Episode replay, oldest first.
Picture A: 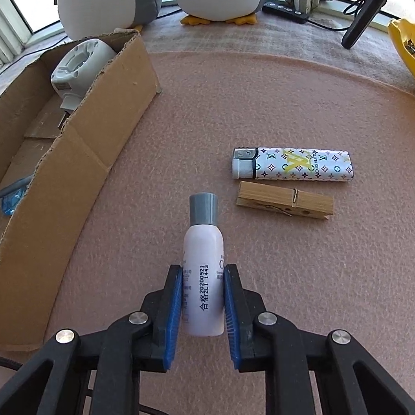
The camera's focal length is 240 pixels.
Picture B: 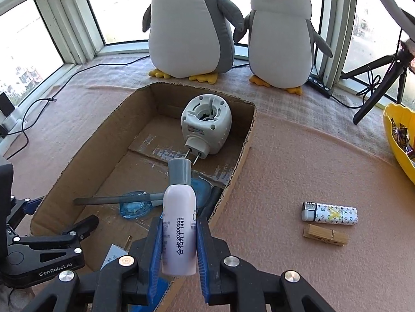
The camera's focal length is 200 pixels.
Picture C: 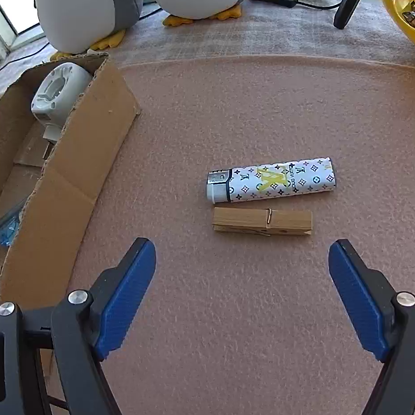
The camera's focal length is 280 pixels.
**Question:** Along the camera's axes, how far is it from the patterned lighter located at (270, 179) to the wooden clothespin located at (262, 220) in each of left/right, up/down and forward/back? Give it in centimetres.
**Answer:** left 0.6 centimeters, down 2.3 centimeters and back 1.4 centimeters

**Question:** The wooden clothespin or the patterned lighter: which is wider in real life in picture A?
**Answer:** the patterned lighter

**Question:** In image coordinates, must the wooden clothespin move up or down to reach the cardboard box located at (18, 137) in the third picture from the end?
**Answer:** up

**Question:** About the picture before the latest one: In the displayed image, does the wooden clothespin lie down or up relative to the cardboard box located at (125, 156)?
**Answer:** down

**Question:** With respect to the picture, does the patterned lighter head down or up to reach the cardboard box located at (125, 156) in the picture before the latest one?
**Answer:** up

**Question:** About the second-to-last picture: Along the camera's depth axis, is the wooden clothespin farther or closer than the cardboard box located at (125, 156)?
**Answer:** closer

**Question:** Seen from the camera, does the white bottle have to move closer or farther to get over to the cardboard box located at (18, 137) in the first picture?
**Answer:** farther

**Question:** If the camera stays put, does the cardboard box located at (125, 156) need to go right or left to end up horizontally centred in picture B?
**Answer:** right

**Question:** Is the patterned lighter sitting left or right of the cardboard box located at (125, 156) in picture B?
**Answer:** right

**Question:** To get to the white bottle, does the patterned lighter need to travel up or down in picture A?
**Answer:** down

